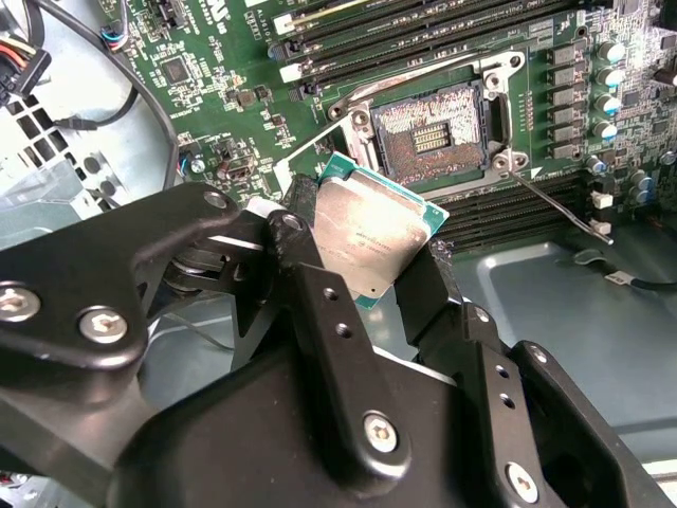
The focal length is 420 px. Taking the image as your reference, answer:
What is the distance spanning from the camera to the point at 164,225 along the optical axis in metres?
0.089

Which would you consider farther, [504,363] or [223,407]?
[504,363]

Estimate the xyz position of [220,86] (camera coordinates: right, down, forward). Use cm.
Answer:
(-6.2, -8.8, 22.0)

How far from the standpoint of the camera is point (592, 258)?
9.84 inches

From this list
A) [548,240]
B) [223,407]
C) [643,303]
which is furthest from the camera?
[548,240]

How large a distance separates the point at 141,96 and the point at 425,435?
0.233 metres

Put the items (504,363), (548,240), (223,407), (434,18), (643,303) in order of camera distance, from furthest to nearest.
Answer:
1. (548,240)
2. (643,303)
3. (434,18)
4. (504,363)
5. (223,407)

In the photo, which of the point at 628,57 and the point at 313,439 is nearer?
the point at 313,439

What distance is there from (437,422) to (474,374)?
18 millimetres

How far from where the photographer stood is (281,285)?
0.096 m

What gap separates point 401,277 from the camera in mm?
154

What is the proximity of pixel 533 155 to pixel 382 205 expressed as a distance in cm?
14.4

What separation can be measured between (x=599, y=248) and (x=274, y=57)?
22.1cm

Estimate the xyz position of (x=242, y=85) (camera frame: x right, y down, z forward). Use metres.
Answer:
(-0.050, -0.088, 0.219)

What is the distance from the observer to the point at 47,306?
60 mm

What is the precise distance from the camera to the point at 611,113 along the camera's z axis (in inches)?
8.61

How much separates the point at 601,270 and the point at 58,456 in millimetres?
275

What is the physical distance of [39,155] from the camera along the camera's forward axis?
0.223 metres

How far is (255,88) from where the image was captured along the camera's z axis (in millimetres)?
220

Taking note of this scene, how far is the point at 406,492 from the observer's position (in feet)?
0.208

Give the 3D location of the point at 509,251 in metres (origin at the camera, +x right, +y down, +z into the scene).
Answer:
(0.115, 0.000, 0.278)

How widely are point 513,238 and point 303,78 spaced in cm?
16.6
